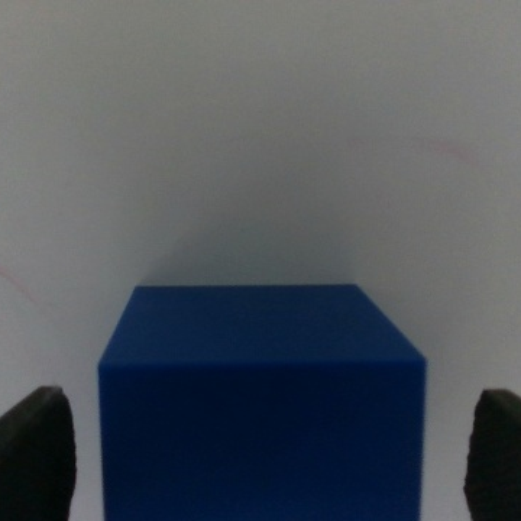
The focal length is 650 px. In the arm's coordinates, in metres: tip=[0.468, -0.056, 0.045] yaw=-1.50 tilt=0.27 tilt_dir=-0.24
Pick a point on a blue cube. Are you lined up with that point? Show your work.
Blue cube: at (261, 398)
Going straight down, the gripper lands at: (269, 440)
Error right in the picture ≈ -0.003 m
Error up in the picture ≈ 0.012 m
Picture right, in the arm's axes = (cos(yaw), sin(yaw)) = (cos(-1.50), sin(-1.50)) = (0.071, -0.997)
Picture up, in the arm's axes = (-sin(yaw), cos(yaw)) = (0.997, 0.071)
Move = error right × picture right + error up × picture up = -0.003 × (0.071, -0.997) + 0.012 × (0.997, 0.071) = (0.012, 0.004) m
New position = tip + move = (0.468, -0.056) + (0.012, 0.004) = (0.480, -0.052) m
Distance to move = √(0.012² + 0.004²) = 0.013 m
Lined up (within 0.02 m)? 0.013 < 0.02, so yes
